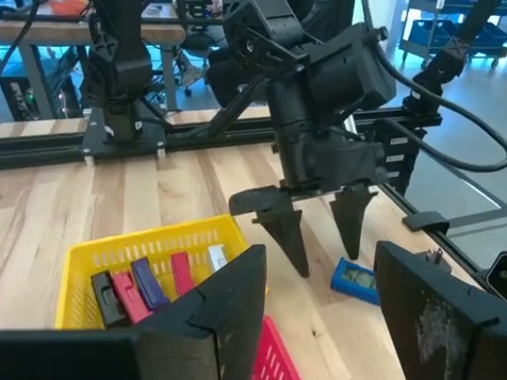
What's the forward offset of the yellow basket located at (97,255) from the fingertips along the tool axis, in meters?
0.181

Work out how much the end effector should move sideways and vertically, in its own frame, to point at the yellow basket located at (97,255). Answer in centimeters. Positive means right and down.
-19.1, 10.5

